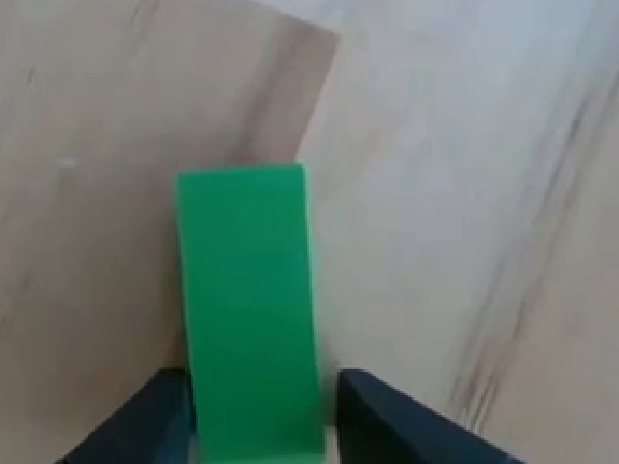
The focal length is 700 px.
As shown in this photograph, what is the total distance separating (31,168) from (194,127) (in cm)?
2.0

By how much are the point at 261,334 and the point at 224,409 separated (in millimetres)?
10

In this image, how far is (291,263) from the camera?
3.34 inches

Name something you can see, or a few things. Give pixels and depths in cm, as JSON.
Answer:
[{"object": "green eraser", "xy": [250, 312], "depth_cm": 8.4}]

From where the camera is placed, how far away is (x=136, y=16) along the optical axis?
0.082 meters

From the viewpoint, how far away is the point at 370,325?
8.9cm

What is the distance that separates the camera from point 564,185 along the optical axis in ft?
0.305

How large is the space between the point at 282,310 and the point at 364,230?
0.047 ft

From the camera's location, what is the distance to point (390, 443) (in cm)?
8.2

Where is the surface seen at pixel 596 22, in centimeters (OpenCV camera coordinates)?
(3.4, -2.5, 9.3)

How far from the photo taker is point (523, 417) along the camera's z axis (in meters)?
0.094

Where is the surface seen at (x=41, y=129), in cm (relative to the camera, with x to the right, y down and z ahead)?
(-3.2, -1.2, 8.0)

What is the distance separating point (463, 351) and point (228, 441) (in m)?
0.032

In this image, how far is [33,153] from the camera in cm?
8.0

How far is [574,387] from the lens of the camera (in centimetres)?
9.5
